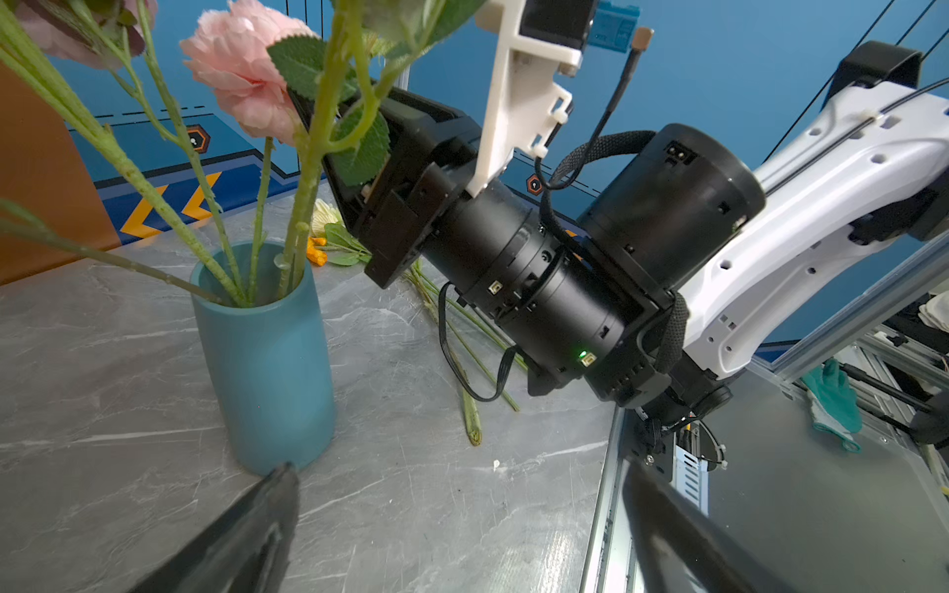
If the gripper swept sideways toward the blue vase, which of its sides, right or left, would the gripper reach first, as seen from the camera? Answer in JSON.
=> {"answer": "right"}
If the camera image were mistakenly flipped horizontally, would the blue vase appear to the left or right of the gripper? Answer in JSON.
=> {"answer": "right"}
